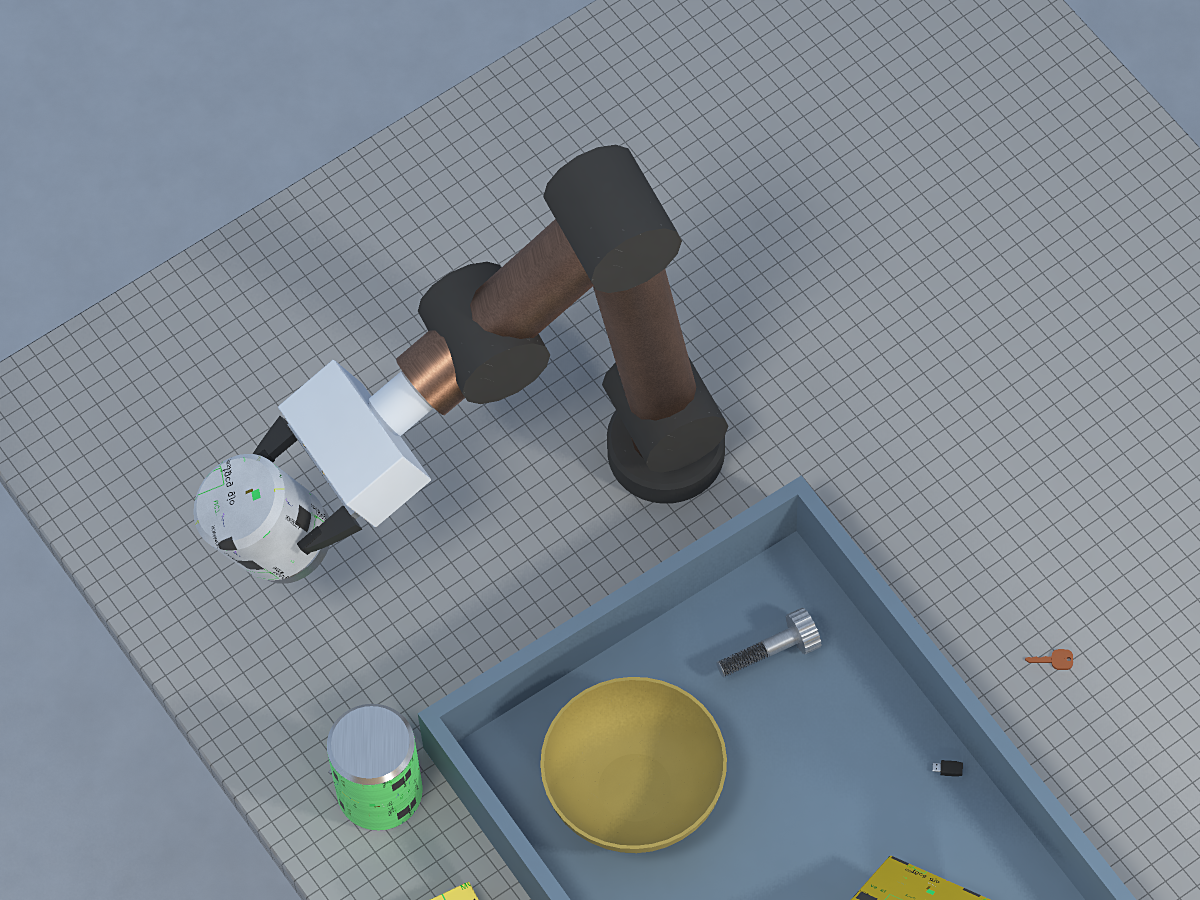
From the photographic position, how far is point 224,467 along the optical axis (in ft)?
11.044

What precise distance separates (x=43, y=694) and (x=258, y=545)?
1013 millimetres

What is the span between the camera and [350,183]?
378.7 cm

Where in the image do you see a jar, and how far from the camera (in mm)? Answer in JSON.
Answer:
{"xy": [259, 518], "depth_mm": 3333}

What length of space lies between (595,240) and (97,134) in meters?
1.526

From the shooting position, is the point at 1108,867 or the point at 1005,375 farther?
the point at 1005,375

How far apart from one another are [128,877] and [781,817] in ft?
3.168

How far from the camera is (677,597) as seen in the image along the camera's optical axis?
11.682ft

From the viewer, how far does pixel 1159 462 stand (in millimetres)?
3630

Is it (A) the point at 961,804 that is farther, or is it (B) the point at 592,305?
(B) the point at 592,305

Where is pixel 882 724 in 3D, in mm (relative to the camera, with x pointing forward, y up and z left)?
(3517, -238, -245)

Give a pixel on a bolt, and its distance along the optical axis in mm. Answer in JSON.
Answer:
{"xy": [776, 643], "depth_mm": 3526}

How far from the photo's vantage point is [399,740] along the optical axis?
3405 mm

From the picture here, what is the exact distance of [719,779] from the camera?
3.449 m

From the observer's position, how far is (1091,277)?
3719 millimetres

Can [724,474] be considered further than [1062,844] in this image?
Yes

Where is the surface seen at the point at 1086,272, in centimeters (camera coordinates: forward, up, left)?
(372.2, 16.3, -44.7)

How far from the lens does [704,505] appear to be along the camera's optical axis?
3622 mm

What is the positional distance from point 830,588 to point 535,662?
0.924ft
